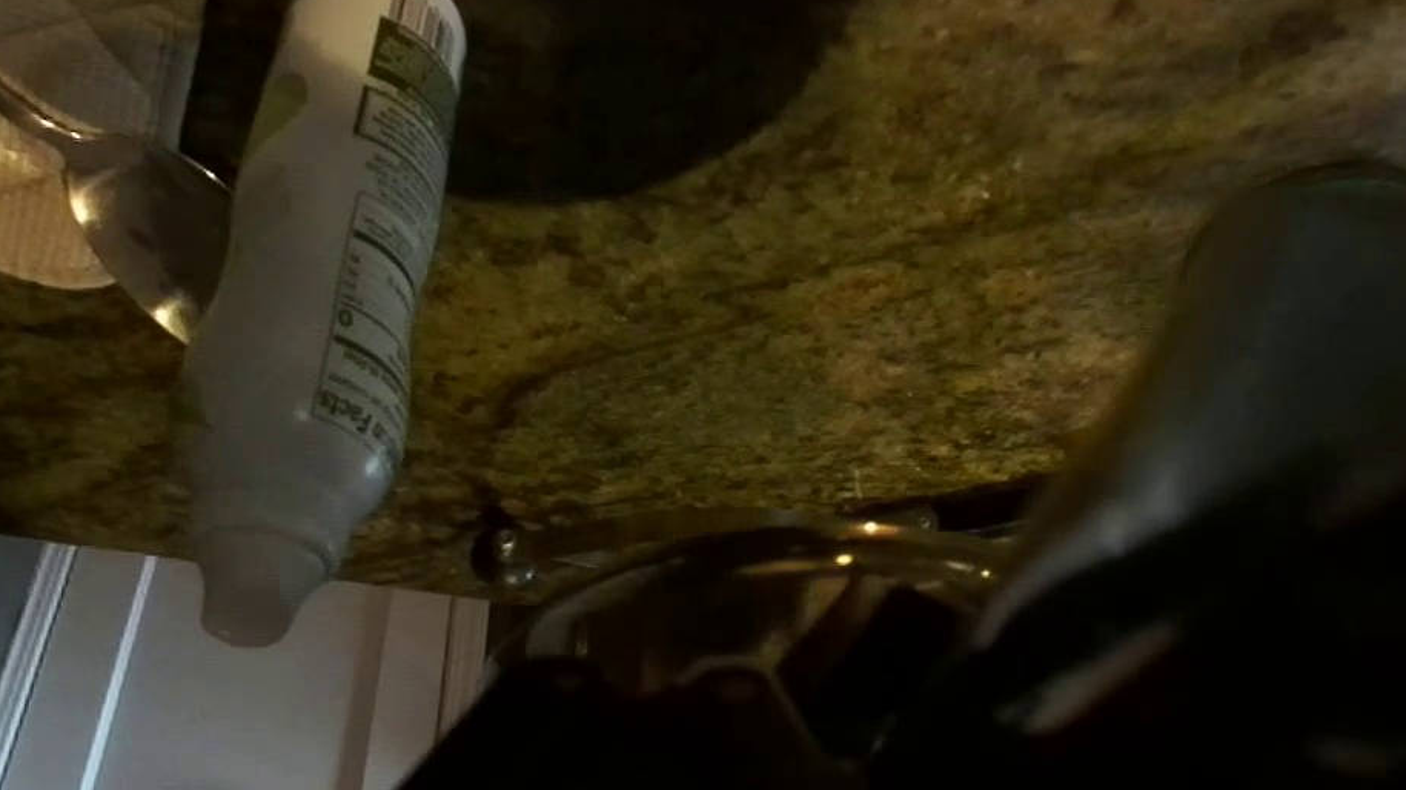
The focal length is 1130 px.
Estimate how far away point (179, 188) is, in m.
0.377
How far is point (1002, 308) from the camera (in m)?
0.453
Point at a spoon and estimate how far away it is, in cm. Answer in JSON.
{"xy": [151, 202], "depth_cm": 38.0}
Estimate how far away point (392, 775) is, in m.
1.871
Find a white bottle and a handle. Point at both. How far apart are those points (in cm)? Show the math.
White bottle: at (294, 375), depth: about 24.3 cm
Handle: at (6, 106), depth: about 35.2 cm
Difference in the image plane: about 16.1 cm
Depth difference = 35.2 - 24.3 = 10.9 cm
Distance = sqrt(difference in the image plane^2 + depth difference^2) = sqrt(16.1^2 + 10.9^2) = 19.4 cm
